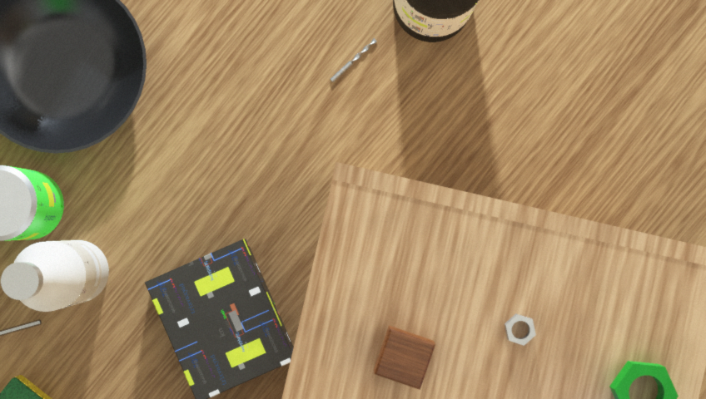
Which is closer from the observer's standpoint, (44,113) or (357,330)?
(357,330)

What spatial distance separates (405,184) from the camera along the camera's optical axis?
988mm

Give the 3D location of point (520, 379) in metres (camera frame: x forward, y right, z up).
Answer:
(0.986, 0.119, -0.127)

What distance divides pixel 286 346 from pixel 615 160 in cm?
36.1

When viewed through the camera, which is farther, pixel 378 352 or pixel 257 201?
pixel 257 201

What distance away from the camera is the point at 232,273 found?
1.29m

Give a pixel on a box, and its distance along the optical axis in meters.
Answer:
[221, 320], 1.285 meters

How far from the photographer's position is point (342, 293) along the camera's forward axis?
0.99 m

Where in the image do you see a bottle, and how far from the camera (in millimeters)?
[56,274], 1160 millimeters

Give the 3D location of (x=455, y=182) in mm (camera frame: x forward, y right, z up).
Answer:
(1335, 98, 16)

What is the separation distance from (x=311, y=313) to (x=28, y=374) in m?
0.45

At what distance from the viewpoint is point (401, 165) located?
133.6 cm

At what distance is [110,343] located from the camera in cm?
133.3

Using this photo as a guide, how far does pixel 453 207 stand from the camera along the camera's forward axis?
98.8 centimetres

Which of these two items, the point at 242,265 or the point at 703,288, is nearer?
the point at 703,288

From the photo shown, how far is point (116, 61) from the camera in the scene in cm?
133.0

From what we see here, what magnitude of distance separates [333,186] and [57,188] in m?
0.42

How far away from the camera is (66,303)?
1.19m

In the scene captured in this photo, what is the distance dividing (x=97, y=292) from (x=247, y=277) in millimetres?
146
